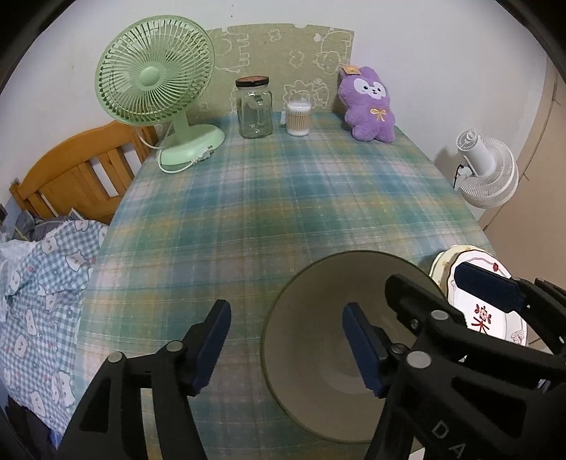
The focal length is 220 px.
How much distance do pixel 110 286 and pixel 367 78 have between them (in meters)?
0.680

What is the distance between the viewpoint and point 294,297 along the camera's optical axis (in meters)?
0.139

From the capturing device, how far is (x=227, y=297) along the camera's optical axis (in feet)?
0.769

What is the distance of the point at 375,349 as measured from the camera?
2.79 inches

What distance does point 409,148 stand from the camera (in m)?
0.452

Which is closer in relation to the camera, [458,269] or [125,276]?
[458,269]

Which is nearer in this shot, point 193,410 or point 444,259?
point 193,410

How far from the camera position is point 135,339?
0.196 metres

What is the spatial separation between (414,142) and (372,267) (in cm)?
73.1

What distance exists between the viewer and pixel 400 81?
0.432 metres

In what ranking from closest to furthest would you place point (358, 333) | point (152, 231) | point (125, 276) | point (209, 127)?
1. point (358, 333)
2. point (125, 276)
3. point (152, 231)
4. point (209, 127)

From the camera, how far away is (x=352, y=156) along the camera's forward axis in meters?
0.404

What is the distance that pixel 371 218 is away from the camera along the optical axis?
304 mm

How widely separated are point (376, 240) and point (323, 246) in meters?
0.078

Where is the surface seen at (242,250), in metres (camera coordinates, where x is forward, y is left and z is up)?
(0.270, 0.054, -0.005)

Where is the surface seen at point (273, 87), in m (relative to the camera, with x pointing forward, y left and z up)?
(0.459, 0.031, 0.418)

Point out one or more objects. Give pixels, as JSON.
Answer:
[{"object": "bowl", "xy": [318, 340]}]

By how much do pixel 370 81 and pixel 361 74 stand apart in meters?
0.031
